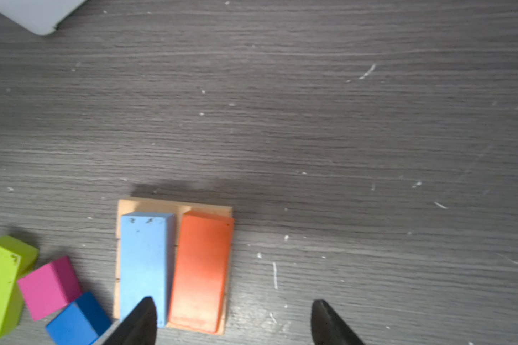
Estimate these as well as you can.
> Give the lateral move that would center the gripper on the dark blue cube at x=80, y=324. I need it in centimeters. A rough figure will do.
Left 11 centimeters
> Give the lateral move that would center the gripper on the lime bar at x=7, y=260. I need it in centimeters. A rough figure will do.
Left 16 centimeters
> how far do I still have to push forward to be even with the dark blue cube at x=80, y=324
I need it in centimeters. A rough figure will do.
4 centimeters
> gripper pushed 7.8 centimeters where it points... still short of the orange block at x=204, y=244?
No
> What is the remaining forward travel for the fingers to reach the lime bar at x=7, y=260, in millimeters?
68 millimeters
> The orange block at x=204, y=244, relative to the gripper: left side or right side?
Left
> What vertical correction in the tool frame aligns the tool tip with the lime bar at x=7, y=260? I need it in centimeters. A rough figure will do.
Down 4 centimeters
